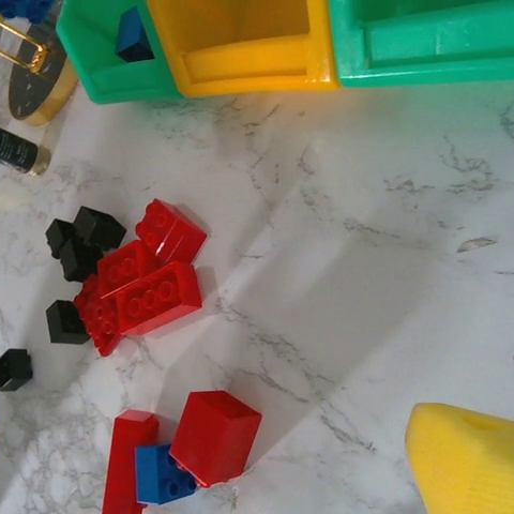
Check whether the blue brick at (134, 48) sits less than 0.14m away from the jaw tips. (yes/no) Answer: no
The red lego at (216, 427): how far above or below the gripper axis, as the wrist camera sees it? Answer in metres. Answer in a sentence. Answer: I'd say 0.102m down.
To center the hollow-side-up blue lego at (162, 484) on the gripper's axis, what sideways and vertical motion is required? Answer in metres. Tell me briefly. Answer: About 0.022m to the left and 0.148m down.
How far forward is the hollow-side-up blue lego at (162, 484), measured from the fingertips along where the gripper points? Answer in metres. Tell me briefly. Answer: Approx. 0.097m.
